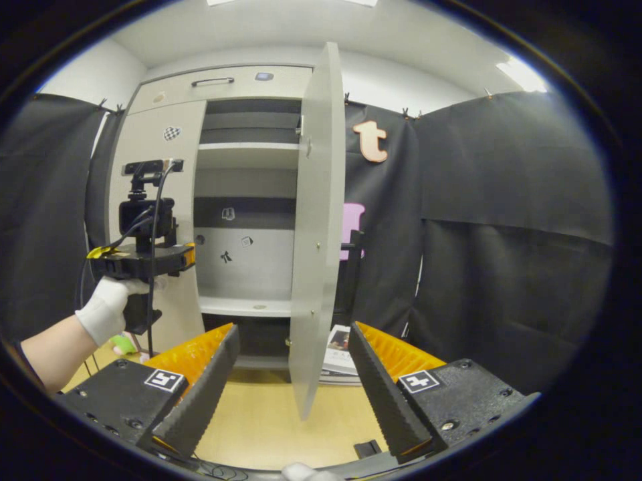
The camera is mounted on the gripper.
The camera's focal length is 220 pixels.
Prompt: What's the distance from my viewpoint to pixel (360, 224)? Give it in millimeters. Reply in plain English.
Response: Pixel (360, 224) is at a depth of 1029mm.

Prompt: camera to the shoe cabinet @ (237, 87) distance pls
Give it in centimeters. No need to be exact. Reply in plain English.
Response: The distance between the lens and the shoe cabinet @ (237, 87) is 37cm.

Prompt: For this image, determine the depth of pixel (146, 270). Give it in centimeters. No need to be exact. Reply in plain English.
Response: The range from the camera to pixel (146, 270) is 17cm.

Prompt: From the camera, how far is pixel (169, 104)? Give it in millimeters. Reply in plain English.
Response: Relative to the camera, pixel (169, 104) sits at a depth of 321mm.

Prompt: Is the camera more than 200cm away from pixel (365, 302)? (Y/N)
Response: N.

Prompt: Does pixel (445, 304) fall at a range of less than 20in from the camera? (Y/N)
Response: N.

